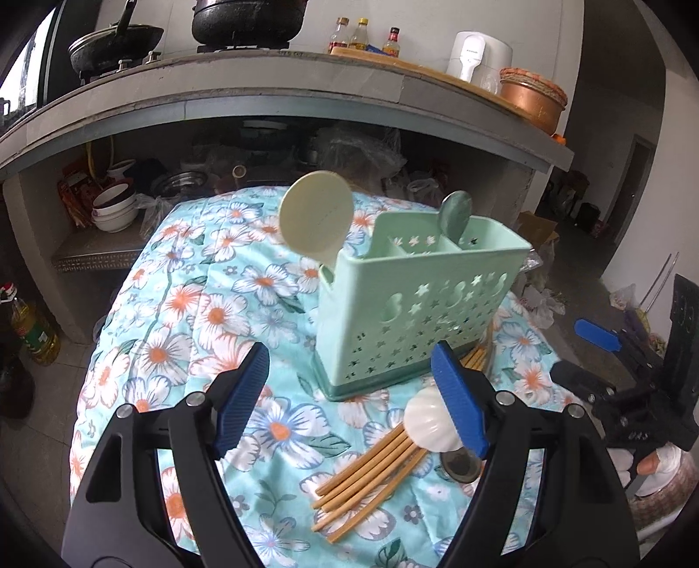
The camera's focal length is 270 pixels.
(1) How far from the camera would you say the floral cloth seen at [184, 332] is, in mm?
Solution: around 218 millimeters
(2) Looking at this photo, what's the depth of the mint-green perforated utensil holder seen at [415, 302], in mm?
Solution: around 181 millimeters
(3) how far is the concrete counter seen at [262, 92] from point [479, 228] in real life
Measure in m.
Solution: around 0.373 meters
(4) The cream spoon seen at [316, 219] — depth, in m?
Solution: around 0.172 meters
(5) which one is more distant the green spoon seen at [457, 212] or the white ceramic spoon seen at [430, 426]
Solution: the green spoon
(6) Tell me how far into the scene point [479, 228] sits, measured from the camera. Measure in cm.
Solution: around 24.2 centimeters
